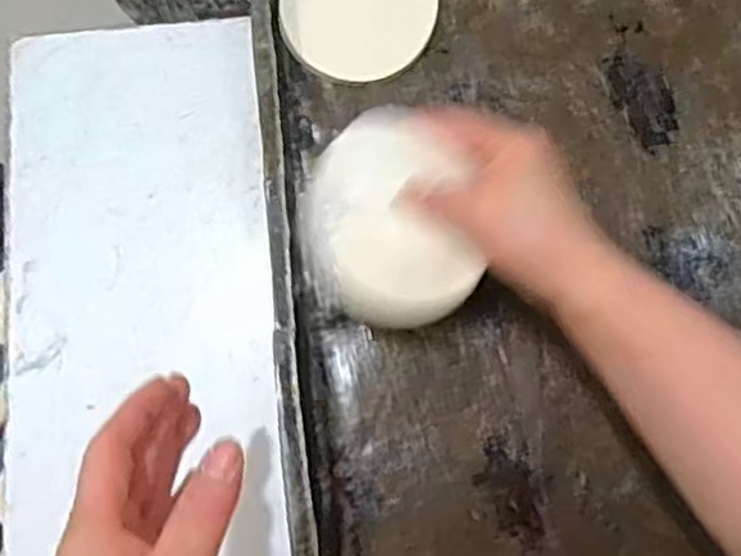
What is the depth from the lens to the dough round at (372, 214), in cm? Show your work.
Edges: (393, 108), (393, 329)
Physical size across the view ≈ 13.7 cm
Apparent size = 329 - 108 = 221 px
Focal length ≈ 800 px
Distance from the camera = focal length × physical size / apparent size = 800 × 13.7 / 221 = 49.6 cm
